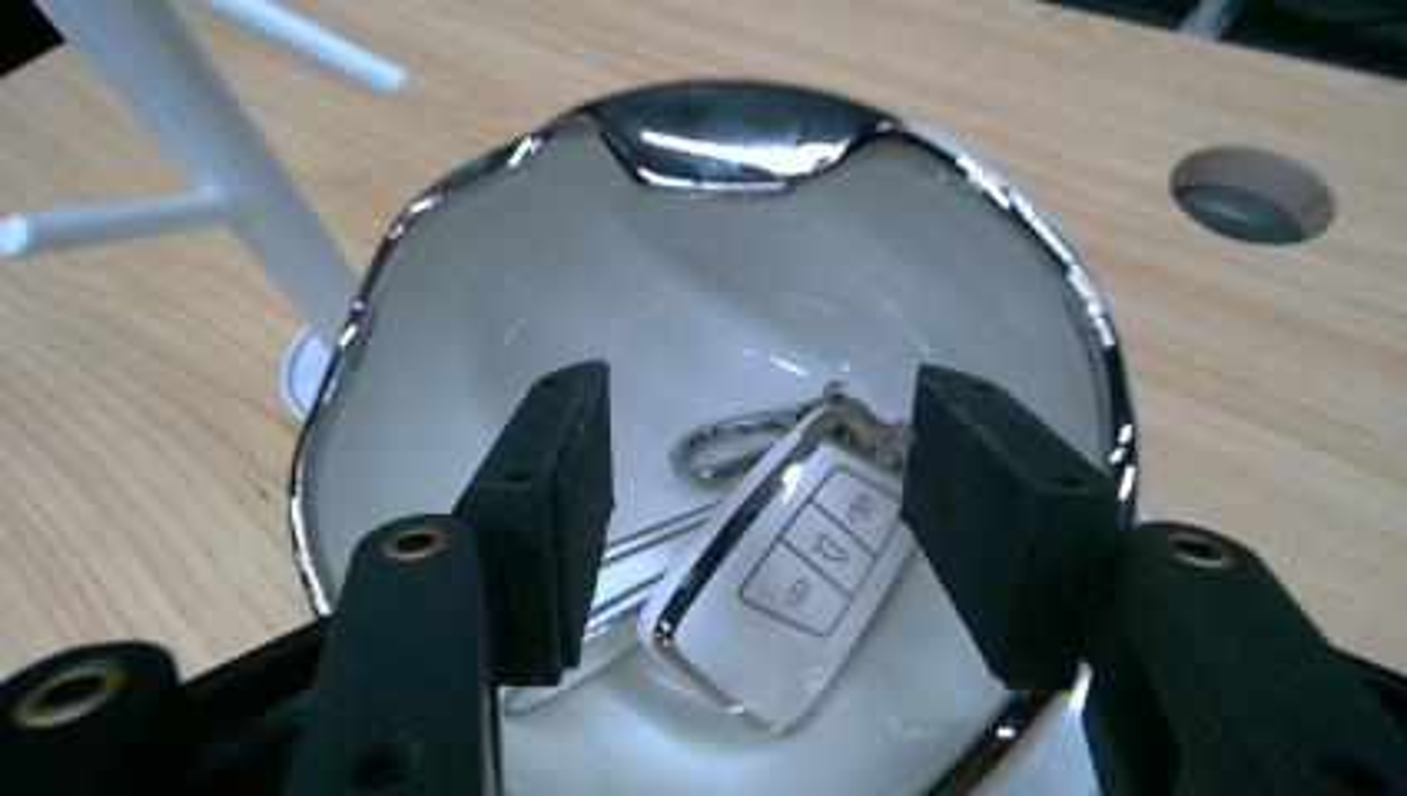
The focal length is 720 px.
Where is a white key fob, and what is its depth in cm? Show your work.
Position in the image: (764, 601)
Opposite edges: (700, 690), (888, 446)
Span in pixels = sqrt((888 - 700)**2 + (690 - 446)**2) = 308 px
Actual span ~ 6.2 cm
Depth = focal length * actual span / span in pixels = 720 * 6.2 / 308 = 14.5 cm
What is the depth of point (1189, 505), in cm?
18.9
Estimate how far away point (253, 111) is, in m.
0.337
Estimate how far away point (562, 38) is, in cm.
34.3
